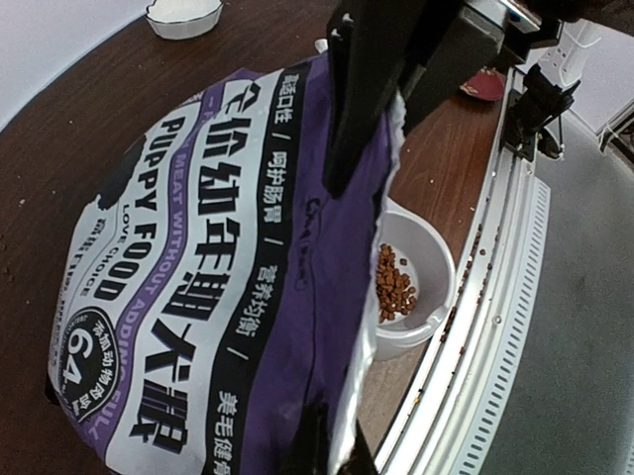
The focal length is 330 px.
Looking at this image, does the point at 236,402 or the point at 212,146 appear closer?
the point at 236,402

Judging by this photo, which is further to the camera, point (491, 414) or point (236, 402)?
point (491, 414)

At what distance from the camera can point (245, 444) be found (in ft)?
0.32

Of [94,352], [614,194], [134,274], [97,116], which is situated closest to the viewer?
[94,352]

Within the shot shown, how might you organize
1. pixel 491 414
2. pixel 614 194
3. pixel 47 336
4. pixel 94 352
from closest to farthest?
1. pixel 94 352
2. pixel 47 336
3. pixel 491 414
4. pixel 614 194

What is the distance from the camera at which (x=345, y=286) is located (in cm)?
9.3

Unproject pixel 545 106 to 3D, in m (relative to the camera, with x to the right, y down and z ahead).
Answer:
(0.369, -0.238, 0.444)

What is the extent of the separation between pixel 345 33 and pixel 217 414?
15.0 cm

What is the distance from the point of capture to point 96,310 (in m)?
0.14

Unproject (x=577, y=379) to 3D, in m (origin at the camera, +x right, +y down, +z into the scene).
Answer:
(0.356, 0.187, 0.356)

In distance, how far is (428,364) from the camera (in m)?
0.34

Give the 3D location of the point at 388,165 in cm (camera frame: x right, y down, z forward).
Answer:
(1.8, -2.3, 9.0)

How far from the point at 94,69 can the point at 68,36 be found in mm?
104

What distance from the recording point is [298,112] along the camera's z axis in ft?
0.50

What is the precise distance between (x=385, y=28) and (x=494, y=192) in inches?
17.13

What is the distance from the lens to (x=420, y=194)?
0.42 m

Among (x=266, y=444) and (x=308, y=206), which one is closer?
(x=266, y=444)

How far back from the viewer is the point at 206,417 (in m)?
0.11

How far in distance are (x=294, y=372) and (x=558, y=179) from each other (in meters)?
0.61

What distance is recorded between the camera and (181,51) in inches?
17.78

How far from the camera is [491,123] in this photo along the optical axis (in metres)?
0.52

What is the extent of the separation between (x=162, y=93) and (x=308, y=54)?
0.24 m

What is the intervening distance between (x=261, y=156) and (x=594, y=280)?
55.9 centimetres
